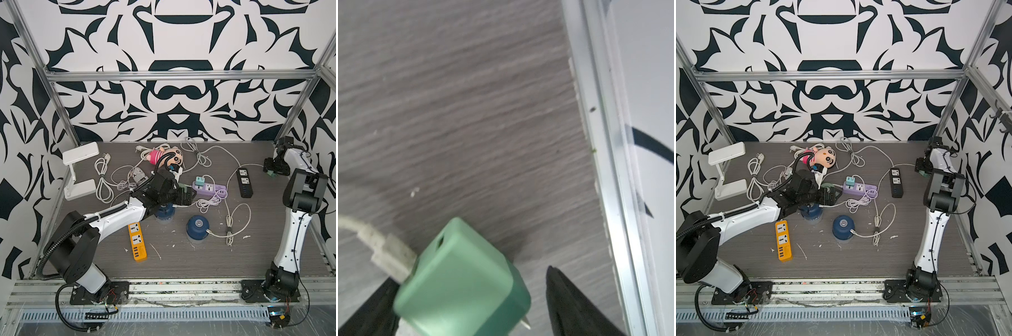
Q: Are the gripper fingertips closer than 4 cm to the green plug adapter at (x=459, y=279)? Return a boolean.
A: true
